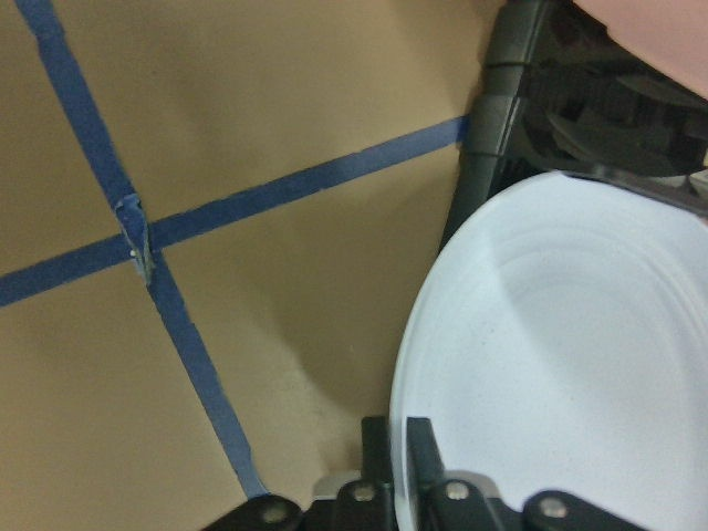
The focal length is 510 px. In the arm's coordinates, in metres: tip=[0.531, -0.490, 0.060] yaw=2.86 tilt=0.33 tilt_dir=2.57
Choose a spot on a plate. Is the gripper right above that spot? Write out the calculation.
Plate: pixel (554, 354)
Going straight down, the gripper lands at: (342, 375)
Gap right in the picture: about 0.073 m
Gap up in the picture: about 0.015 m
Picture right, in the arm's axes = (cos(yaw), sin(yaw)) = (cos(2.86), sin(2.86)) = (-0.961, 0.278)
Picture up, in the arm's axes = (-sin(yaw), cos(yaw)) = (-0.278, -0.961)
Move = gap right * picture right + gap up * picture up = 0.073 * (-0.961, 0.278) + 0.015 * (-0.278, -0.961) = (-0.074, 0.006) m
Goal = tip + move = (0.531, -0.490) + (-0.074, 0.006) = (0.457, -0.484) m
Distance to move = sqrt((-0.074)^2 + 0.006^2) = 0.074 m
Lined up (within 0.02 m)? 0.074 >= 0.02, so no
